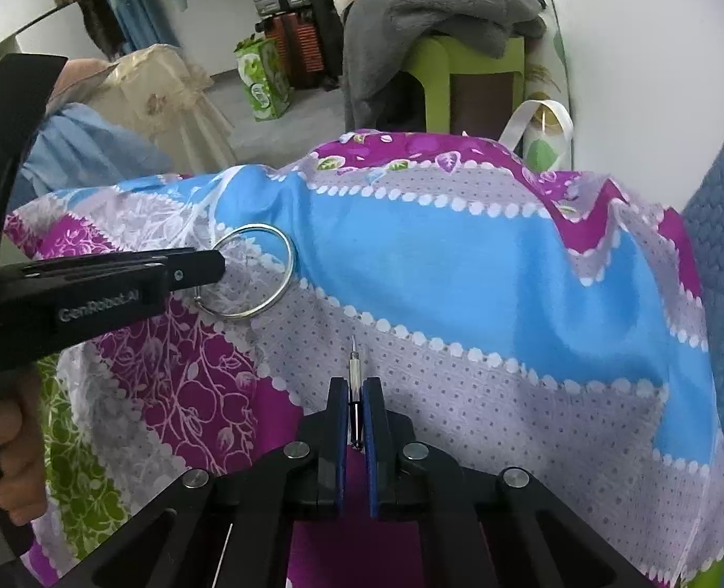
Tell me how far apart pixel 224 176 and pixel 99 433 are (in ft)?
0.633

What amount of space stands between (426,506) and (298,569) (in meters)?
0.067

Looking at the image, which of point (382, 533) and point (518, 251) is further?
point (518, 251)

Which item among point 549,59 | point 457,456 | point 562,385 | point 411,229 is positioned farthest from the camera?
point 549,59

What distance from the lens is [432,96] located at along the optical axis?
0.423 meters

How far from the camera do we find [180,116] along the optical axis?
0.589 meters

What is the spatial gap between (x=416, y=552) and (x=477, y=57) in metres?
0.544

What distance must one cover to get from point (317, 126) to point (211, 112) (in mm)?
490

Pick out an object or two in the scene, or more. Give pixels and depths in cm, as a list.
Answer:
- thin pin (353, 368): 12.8 cm

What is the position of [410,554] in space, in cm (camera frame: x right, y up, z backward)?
(1.9, -9.4, -8.8)

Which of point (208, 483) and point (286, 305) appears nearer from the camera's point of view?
point (208, 483)

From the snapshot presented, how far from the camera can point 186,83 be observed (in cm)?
56.1

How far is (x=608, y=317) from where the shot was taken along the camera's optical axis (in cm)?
8.4

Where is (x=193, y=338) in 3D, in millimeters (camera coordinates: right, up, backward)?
(-88, -23, -153)

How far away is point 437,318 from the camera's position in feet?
0.456

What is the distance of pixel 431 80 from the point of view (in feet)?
1.313

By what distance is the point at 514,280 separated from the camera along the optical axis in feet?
0.391

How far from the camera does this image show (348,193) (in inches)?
6.91
